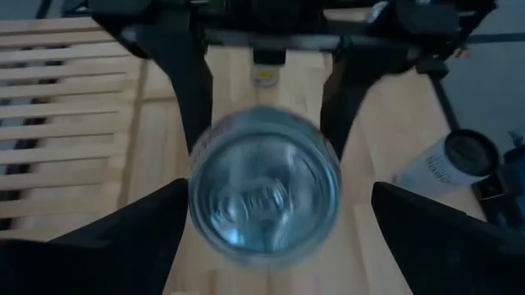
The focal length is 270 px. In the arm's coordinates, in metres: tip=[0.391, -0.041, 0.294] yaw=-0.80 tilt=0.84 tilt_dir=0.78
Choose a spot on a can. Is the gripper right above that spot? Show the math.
Can: pixel (262, 188)
Where the gripper would land: (288, 196)
Error right in the image ≈ -0.011 m
Error up in the image ≈ -0.002 m
Image right, in the arm's axes = (cos(yaw), sin(yaw)) = (cos(-0.80), sin(-0.80)) = (0.697, -0.717)
Image up, in the arm's axes = (-sin(yaw), cos(yaw)) = (0.717, 0.697)
Move = error right × image right + error up × image up = -0.011 × (0.697, -0.717) + (-0.002) × (0.717, 0.697) = (-0.009, 0.006) m
Goal = tip + move = (0.391, -0.041) + (-0.009, 0.006) = (0.382, -0.035) m
Length of the move = √((-0.009)² + 0.006²) = 0.011 m
Lined up (within 0.02 m)? 0.011 < 0.02, so yes
